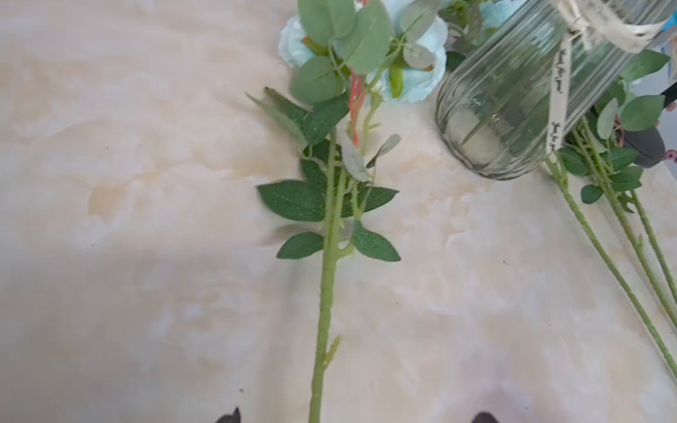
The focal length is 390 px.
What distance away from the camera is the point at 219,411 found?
171 millimetres

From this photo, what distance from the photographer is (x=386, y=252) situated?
0.725 feet

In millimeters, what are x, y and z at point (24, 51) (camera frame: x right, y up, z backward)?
(-166, 80, -217)

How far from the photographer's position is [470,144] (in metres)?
0.299

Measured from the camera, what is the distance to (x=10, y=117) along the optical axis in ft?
0.649

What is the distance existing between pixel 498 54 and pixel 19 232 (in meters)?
0.295

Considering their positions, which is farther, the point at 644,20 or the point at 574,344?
the point at 574,344

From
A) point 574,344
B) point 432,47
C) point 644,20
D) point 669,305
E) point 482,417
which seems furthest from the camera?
point 669,305

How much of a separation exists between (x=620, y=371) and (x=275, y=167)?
0.935 ft

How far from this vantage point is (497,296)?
0.265 m

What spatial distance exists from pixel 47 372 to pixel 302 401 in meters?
0.102

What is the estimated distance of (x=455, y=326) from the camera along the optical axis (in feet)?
0.786

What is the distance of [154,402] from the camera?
0.537 ft

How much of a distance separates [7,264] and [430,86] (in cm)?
28.1

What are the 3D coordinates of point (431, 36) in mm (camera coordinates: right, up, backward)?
(73, 127, -300)

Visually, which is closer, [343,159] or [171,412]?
[171,412]

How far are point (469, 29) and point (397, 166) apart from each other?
181mm

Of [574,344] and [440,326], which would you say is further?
[574,344]

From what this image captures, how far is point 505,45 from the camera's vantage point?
10.71 inches

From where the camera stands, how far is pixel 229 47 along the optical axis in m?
0.278

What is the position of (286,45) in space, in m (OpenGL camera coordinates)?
(-0.037, 0.114, -0.289)

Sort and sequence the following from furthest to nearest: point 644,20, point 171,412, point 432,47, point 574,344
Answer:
point 432,47 > point 574,344 > point 644,20 > point 171,412

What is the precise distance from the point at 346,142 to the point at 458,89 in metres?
0.130
